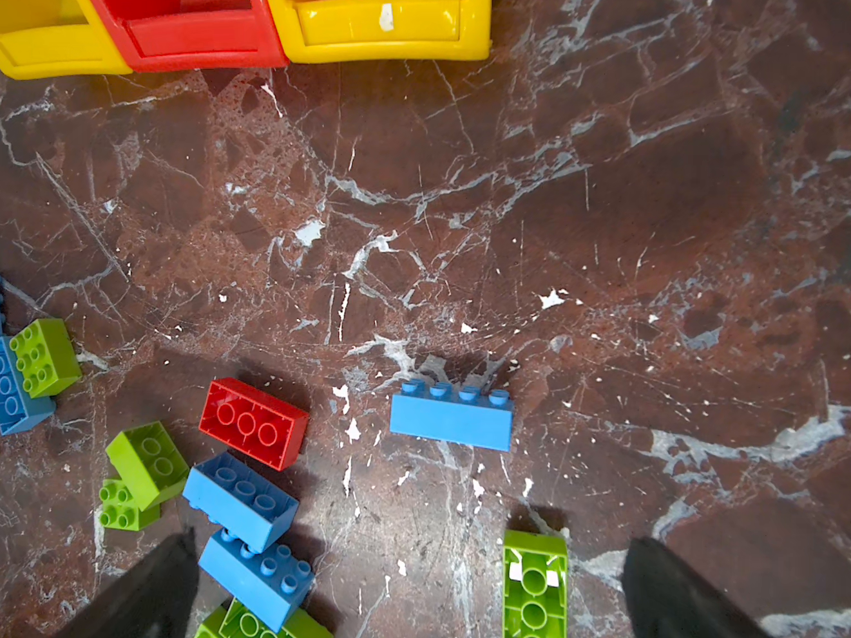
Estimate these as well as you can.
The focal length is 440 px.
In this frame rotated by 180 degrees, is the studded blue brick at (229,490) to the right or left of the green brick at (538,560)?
Right.
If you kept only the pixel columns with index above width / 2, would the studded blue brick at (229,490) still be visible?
No.
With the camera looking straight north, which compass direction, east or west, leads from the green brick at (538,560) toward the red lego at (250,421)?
West.
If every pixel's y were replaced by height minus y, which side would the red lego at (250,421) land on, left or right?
Left.
